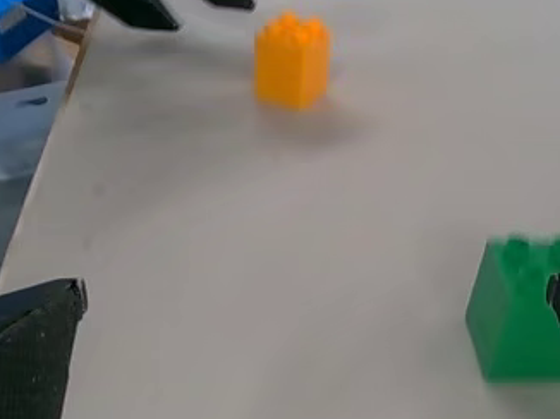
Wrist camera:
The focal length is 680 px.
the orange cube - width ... 1.5 inches
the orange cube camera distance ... 13.7 inches
